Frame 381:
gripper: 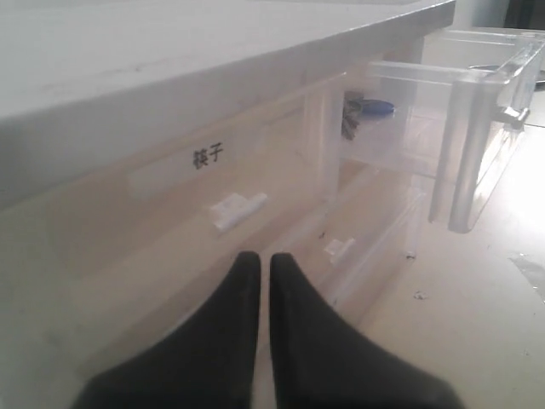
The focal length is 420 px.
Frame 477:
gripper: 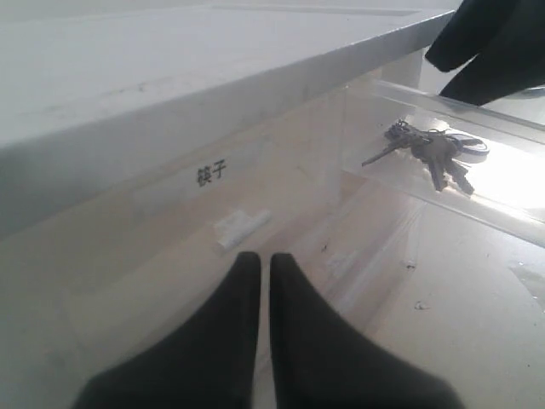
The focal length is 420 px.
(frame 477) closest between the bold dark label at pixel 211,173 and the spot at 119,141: spot at 119,141
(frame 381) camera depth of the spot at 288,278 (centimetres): 9.9
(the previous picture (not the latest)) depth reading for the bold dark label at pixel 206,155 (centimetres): 11.7
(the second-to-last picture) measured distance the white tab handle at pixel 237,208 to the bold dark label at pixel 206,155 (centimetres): 2.1
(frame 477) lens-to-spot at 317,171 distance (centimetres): 18.1
